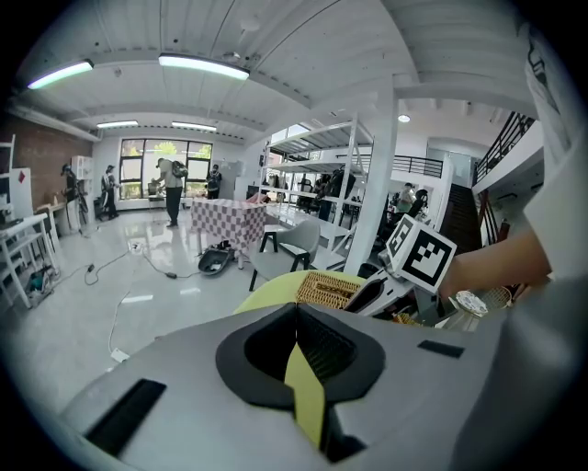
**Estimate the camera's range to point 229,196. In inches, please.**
191.6 in

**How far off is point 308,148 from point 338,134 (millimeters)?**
872 mm

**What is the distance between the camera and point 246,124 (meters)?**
3.110 m

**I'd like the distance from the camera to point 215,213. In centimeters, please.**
150.6 cm

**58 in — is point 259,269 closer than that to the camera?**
Yes

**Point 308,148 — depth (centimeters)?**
228.5 cm

